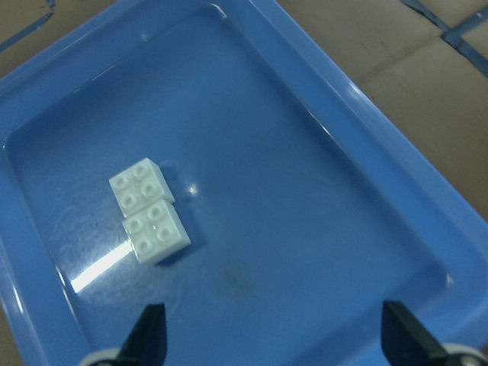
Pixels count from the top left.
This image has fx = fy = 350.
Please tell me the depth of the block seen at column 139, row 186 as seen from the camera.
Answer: Depth: 24.1 centimetres.
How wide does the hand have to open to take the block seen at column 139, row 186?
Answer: Roughly 3.4 centimetres.
